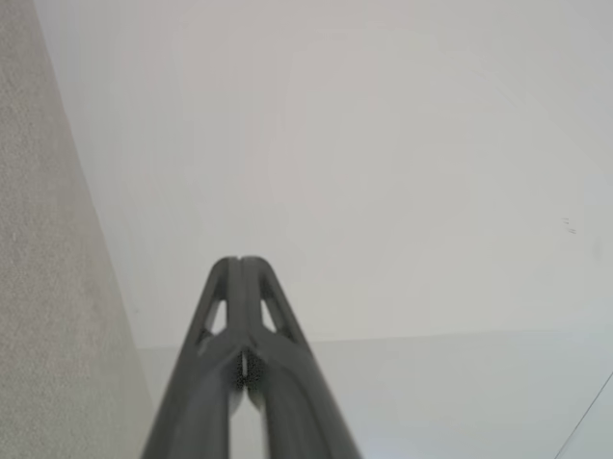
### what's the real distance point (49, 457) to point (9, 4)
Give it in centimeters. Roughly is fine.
28

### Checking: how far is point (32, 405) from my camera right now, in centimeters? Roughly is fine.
26

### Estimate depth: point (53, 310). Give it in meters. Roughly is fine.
0.29

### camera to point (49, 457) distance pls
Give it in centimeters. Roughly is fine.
28

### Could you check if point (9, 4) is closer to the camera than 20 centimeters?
no

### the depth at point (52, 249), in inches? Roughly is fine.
12

